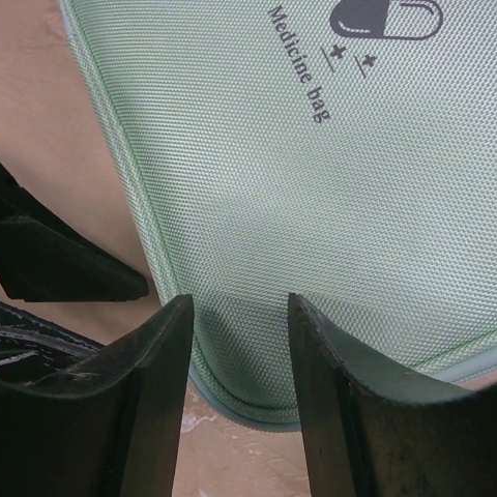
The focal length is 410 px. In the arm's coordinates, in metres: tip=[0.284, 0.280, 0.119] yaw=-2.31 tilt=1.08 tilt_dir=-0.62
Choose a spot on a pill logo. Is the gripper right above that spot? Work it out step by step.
Pill logo: pixel (382, 20)
Spot straight below the gripper: (242, 305)
Offset right in the picture ≈ 0.056 m
Offset up in the picture ≈ 0.104 m
Picture right, in the arm's axes = (cos(yaw), sin(yaw)) = (cos(-2.31), sin(-2.31)) = (-0.674, -0.739)
Picture up, in the arm's axes = (-sin(yaw), cos(yaw)) = (0.739, -0.674)
Move = offset right × picture right + offset up × picture up = 0.056 × (-0.674, -0.739) + 0.104 × (0.739, -0.674) = (0.039, -0.111) m
New position = tip + move = (0.284, 0.280) + (0.039, -0.111) = (0.323, 0.169) m
Distance to move = √(0.039² + (-0.111)²) = 0.118 m
Lined up (within 0.02 m)? 0.118 ≥ 0.02, so no
